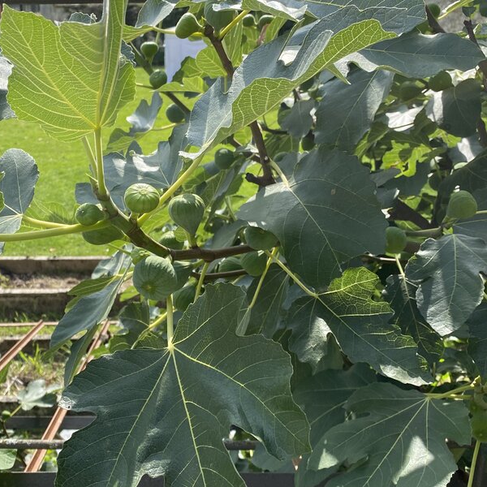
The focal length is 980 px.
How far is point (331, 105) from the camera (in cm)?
107.4
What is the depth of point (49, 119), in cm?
84.7
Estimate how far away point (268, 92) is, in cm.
79.5
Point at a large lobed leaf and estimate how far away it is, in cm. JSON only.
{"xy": [279, 75], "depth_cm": 85.0}
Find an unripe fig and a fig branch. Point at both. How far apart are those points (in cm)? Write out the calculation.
Unripe fig: at (154, 277), depth: about 88.4 cm
Fig branch: at (254, 124), depth: about 103.7 cm
Offset in the image plane: about 18.8 cm
Depth offset = 103.7 - 88.4 = 15.3 cm
Distance = sqrt(offset in the image plane^2 + depth offset^2) = sqrt(18.8^2 + 15.3^2) = 24.2 cm
